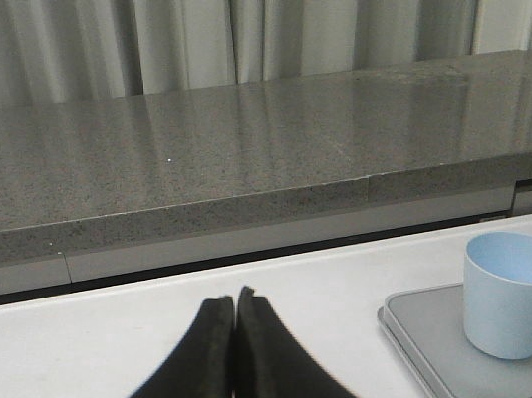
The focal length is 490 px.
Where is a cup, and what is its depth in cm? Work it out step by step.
Pixel: (508, 264)
Edge pixels: (507, 232), (507, 358)
Apparent size = 358 − 232 = 126 px
True size ≈ 10.1 cm
Depth = focal length × true size ÷ apparent size = 490 × 10.1 ÷ 126 = 39.3 cm
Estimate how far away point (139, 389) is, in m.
0.074
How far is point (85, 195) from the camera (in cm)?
60.7
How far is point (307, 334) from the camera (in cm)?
48.6
